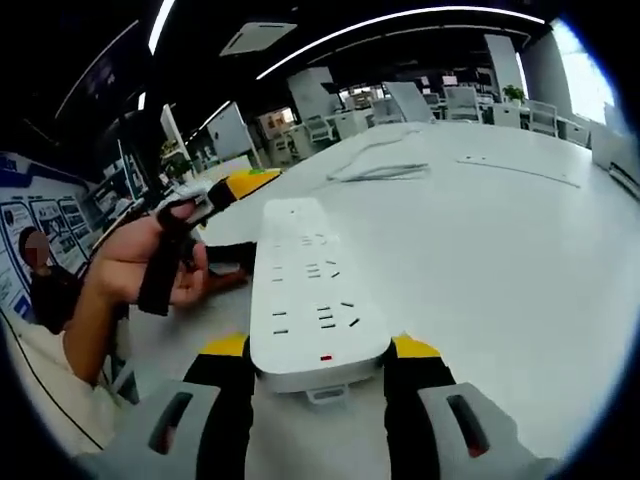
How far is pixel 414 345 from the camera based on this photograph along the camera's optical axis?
81 millimetres

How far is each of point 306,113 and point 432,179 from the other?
22.521 ft

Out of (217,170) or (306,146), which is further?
(306,146)

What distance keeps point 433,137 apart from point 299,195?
0.461 metres

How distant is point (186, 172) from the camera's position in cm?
246.4

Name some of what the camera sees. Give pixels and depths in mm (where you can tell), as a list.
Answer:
- desk (500, 250): 141 mm
- wall posters (14, 216)
- white strip (312, 290): 120 mm

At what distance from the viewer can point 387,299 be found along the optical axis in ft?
0.493

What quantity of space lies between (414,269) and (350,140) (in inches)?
27.18

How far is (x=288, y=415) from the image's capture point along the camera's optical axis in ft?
0.315

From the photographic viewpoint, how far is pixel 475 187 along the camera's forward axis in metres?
0.237

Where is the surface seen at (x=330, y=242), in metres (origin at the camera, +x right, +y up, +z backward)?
(0.009, 0.001, -0.170)

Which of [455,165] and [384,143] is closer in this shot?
[455,165]

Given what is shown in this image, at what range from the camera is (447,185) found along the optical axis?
26.3cm

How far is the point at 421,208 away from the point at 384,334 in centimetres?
19.4

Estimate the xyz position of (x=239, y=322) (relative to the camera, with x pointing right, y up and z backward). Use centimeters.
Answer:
(-7.3, -7.2, -17.3)

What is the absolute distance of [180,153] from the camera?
2.495 m

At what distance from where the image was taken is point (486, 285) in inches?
4.84
